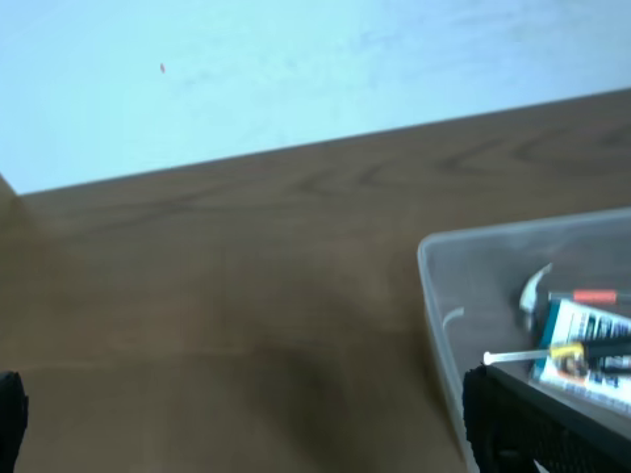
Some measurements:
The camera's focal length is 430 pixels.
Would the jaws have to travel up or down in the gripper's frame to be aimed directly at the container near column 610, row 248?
Down.
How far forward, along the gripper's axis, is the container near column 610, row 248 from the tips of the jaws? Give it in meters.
0.280 meters.
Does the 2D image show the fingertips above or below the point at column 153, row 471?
Above.
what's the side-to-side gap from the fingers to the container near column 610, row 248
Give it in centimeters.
Right by 32.9 centimeters.
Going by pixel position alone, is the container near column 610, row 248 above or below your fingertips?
Above.
